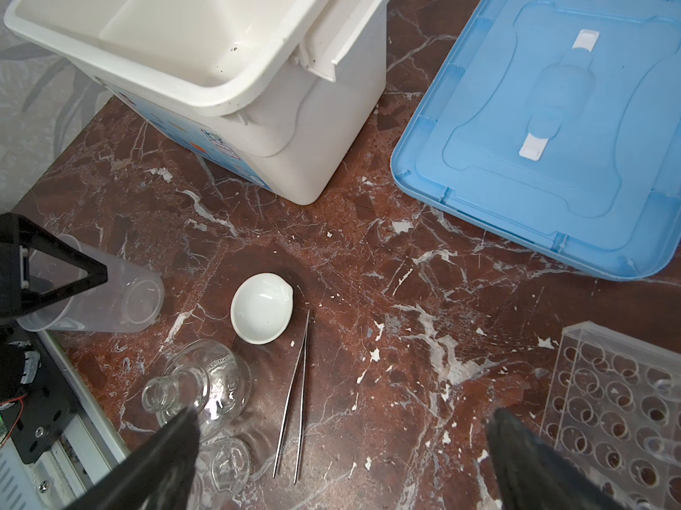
| left or right from the jaws to the little white dish seen at <263, 296> | left |
| the blue lid seen at <561, 137> separation from fingertips | 13.2 inches |
| the little white dish seen at <263, 296> forward distance from tips along the approach axis | 7.3 inches |
